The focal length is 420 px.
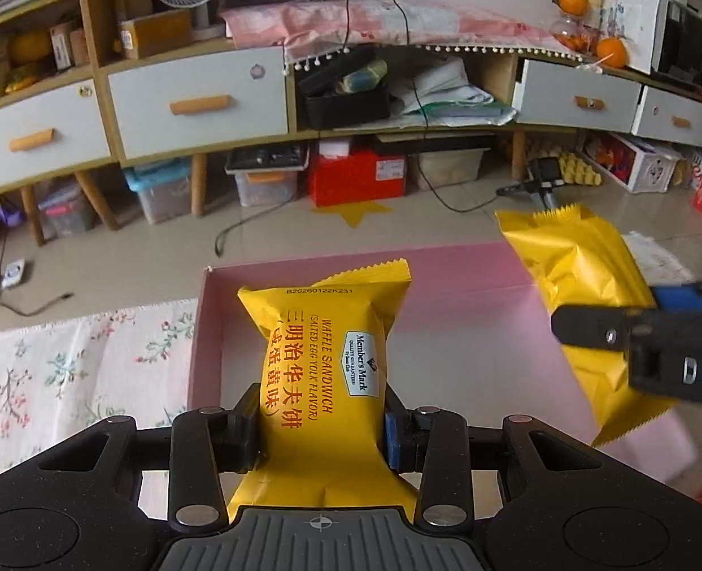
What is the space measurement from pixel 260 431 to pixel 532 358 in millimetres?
216

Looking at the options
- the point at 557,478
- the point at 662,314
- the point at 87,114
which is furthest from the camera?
the point at 87,114

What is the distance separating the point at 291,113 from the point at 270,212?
0.25 m

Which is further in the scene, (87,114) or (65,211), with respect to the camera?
(65,211)

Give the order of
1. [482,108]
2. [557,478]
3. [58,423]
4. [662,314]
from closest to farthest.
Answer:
[557,478]
[662,314]
[58,423]
[482,108]

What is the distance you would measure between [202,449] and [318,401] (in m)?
0.04

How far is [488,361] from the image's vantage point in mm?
263

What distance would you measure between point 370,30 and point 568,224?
0.78 meters

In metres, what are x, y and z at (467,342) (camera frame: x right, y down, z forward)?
(0.079, 0.038, 0.274)

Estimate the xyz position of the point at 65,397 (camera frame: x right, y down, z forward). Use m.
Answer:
(-0.188, 0.074, 0.227)

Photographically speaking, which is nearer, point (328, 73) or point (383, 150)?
point (328, 73)

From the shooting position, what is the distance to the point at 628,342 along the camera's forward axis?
0.424 ft

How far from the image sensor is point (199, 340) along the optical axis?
21.7 cm

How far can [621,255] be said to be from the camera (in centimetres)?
15.9

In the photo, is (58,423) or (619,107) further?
(619,107)

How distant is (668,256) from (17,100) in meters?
1.13

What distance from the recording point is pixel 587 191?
114.6 cm

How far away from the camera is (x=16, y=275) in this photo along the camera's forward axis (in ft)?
2.54

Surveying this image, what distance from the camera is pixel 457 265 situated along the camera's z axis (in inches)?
11.34

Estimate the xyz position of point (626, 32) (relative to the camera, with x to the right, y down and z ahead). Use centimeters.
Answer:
(85.9, -77.0, 91.4)

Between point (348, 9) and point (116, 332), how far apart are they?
0.82 metres

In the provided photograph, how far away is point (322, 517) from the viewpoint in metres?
0.06

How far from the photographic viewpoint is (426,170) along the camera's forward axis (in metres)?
1.03
